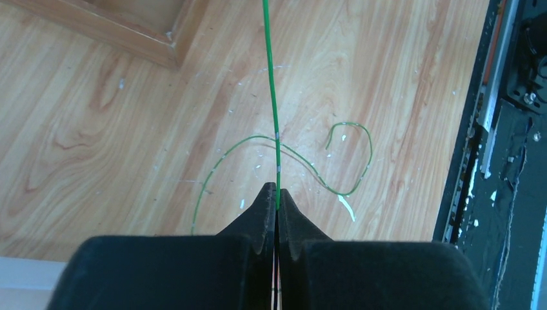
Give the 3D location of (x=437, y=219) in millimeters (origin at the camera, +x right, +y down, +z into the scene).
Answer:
(181, 70, 314)

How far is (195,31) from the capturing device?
262 mm

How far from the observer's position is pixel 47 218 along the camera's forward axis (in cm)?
22.0

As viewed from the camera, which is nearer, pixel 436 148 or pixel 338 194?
pixel 338 194

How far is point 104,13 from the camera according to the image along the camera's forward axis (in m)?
0.20

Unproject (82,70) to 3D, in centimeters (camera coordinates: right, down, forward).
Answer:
(-17.0, -7.6, 23.9)

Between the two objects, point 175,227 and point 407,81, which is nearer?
point 175,227

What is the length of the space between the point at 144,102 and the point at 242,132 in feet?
0.30

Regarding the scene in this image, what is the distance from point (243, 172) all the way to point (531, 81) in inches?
15.60

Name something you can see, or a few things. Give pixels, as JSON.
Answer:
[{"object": "thin green wire cable", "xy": [272, 97]}]

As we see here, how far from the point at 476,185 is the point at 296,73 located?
255 millimetres

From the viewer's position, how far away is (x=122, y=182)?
23.7cm

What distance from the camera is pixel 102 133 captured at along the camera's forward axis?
0.778 feet

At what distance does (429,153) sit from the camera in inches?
12.61

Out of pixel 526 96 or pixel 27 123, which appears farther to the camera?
pixel 526 96

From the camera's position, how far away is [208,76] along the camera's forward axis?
26.6 centimetres

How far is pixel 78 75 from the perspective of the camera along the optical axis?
23.8 cm

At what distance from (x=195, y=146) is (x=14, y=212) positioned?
0.480 feet
